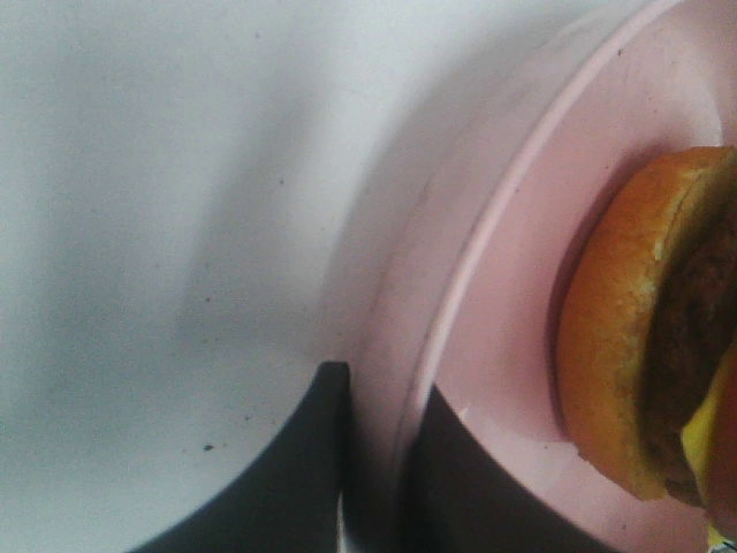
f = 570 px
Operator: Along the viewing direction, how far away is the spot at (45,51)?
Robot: 9.4 centimetres
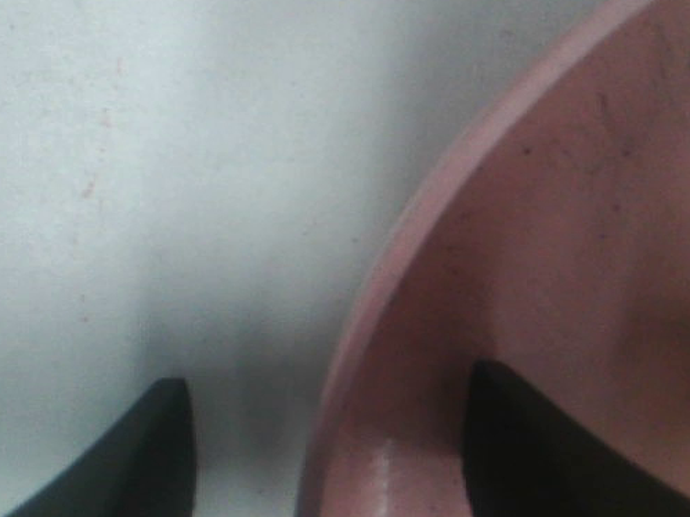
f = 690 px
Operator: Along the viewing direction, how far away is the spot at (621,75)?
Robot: 11.1 centimetres
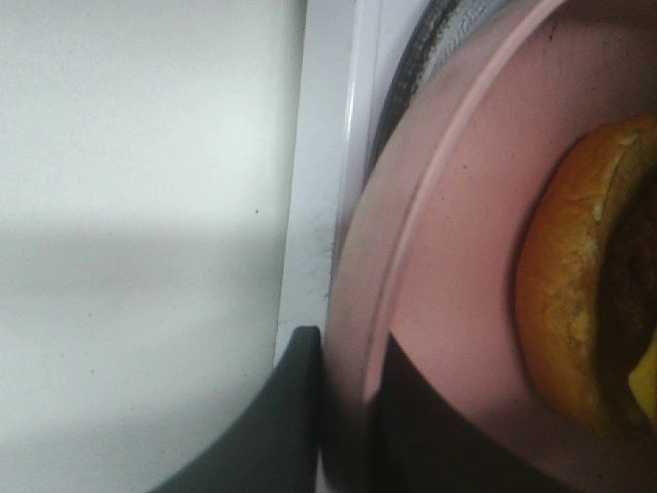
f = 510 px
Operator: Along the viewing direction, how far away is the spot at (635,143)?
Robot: 14.2 centimetres
